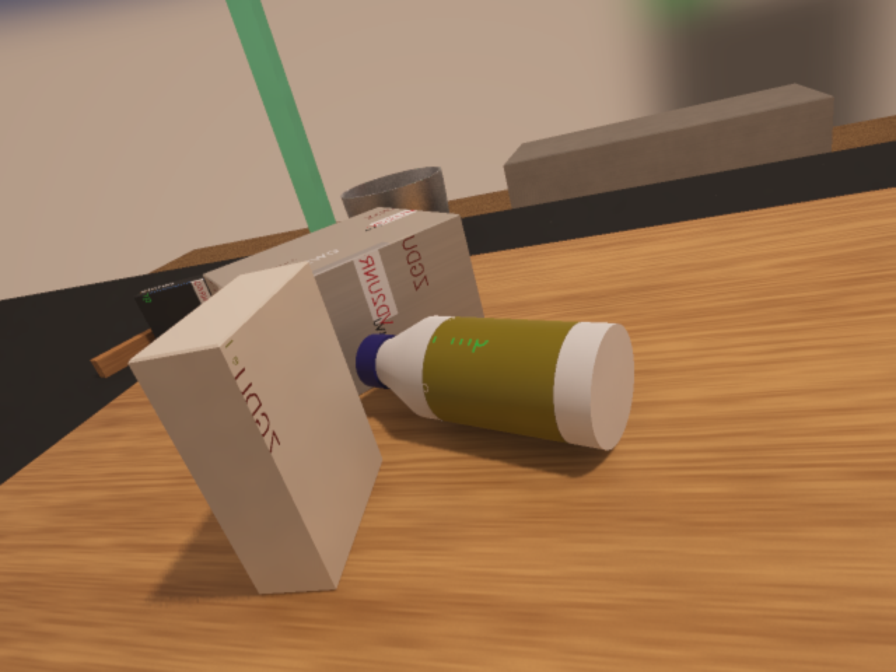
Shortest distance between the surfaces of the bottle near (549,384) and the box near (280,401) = 2.1cm
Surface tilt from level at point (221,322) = 0°
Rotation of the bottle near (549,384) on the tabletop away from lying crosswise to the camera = 33°
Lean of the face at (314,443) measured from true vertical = 0°
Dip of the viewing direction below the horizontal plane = 25°
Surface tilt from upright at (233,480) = 0°
